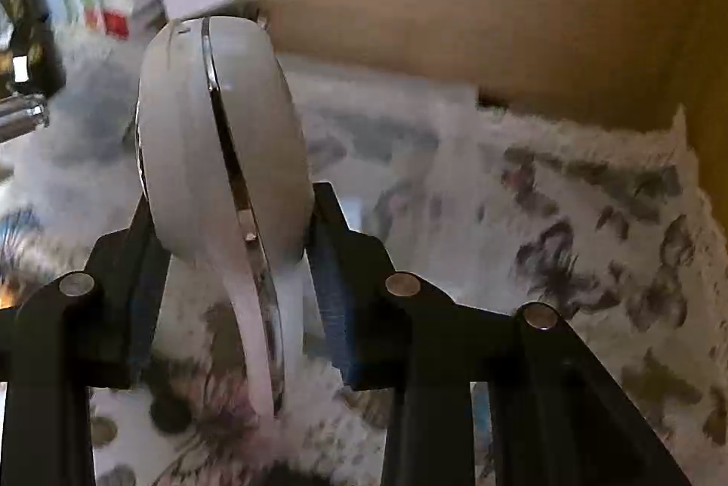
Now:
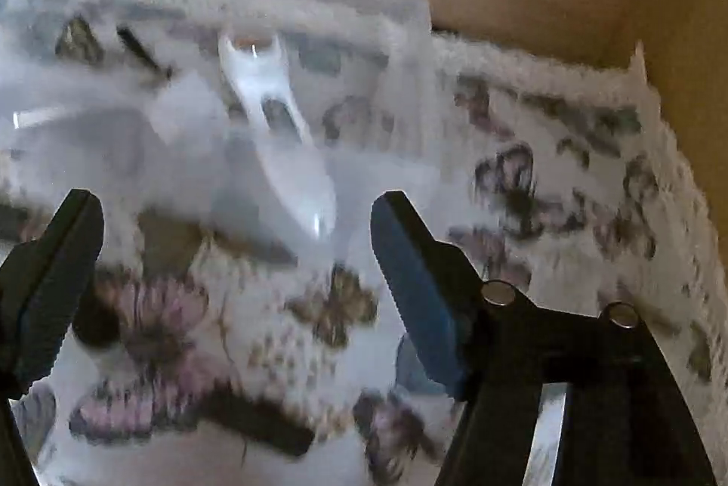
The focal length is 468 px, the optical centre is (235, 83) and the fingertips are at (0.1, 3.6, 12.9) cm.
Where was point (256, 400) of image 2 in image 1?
[309, 475]
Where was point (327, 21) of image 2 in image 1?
[380, 103]
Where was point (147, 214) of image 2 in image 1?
[214, 310]
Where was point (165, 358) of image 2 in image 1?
[231, 439]
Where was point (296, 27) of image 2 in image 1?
[351, 111]
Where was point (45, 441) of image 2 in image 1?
out of view
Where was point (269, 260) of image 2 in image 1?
[325, 353]
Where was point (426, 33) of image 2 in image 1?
[473, 111]
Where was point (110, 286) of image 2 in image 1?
[183, 379]
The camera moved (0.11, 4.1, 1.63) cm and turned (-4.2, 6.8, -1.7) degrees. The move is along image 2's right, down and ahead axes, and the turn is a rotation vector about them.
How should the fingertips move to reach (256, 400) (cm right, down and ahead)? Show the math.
In image 1: (309, 475)
Lens distortion: too large to triangulate
Depth ≈ 15.0 cm
Right of the camera ≈ 0.8 cm
Down from the camera ≈ 12.2 cm
From the fingertips = (right, down, depth) - fingertips = (0.8, 12.2, 15.0) - (0.1, 3.6, 12.9) = (0.7, 8.6, 2.1) cm
Is that point where the fingertips would close? no
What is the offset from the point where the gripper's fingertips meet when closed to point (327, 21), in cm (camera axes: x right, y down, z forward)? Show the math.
In image 1: (380, 103)
Lens distortion: small
Corrected for the turn = (380, 103) rotated by (4.2, -6.8, 1.7) degrees = (321, 72)
Parallax in y = 72 - 21 = 51 px
Pixels from centre = 72 - 83 = -11 px
Depth = (focal length * move down - pixels from centre * move ahead) / parallax = (468 * 4.1 - (-11) * 1.63) / 51 = (1918.8 - (-17.93)) / 51 = 1936.73 / 51 = 38.0 cm
Right of the camera ≈ 7.6 cm
Down from the camera ≈ -5.2 cm
From the fingertips = (right, down, depth) - fingertips = (7.6, -5.2, 38.0) - (0.1, 3.6, 12.9) = (7.5, -8.8, 25.1) cm
Is that point where the fingertips would close? no
